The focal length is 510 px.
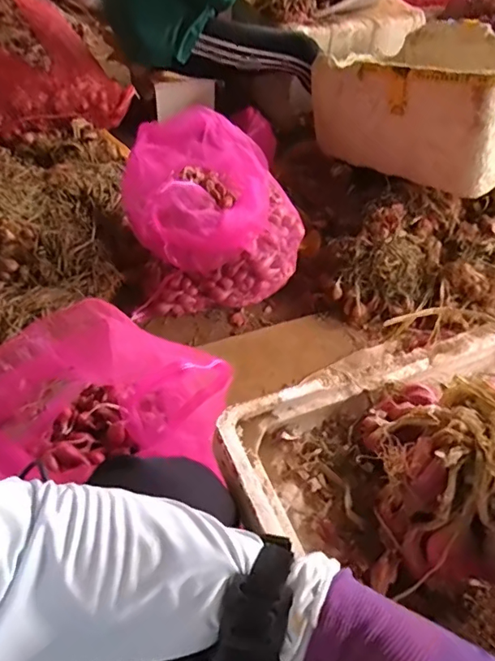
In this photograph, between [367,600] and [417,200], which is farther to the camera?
[417,200]

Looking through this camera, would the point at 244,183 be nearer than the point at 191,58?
Yes

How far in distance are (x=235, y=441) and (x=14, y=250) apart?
2.502 feet

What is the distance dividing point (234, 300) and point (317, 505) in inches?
27.81

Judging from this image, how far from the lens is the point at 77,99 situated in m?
1.31

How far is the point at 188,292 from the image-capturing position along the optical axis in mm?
1076

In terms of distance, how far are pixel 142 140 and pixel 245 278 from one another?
350 mm

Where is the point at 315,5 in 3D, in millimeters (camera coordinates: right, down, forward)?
(209, -1004, 1573)

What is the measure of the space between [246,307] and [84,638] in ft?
2.87

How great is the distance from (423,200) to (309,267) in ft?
1.24

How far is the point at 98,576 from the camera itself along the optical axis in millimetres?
288

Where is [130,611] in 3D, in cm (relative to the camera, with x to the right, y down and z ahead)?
(-6.6, 15.9, 28.9)

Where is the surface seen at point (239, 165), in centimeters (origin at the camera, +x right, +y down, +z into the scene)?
(-1.6, -33.8, 104.1)

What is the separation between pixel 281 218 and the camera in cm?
107.5

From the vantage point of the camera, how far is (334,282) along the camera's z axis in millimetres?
1110

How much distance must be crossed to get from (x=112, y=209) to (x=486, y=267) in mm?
862

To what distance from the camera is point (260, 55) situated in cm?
150.1

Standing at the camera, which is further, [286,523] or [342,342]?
[342,342]

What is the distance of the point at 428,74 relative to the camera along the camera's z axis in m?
1.18

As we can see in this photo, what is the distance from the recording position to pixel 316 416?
1.628 feet

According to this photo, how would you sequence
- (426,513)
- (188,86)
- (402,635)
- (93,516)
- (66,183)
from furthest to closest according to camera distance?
1. (188,86)
2. (66,183)
3. (426,513)
4. (93,516)
5. (402,635)

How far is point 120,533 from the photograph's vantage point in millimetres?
296

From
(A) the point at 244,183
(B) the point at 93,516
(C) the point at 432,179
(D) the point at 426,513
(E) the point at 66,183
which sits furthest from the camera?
(C) the point at 432,179
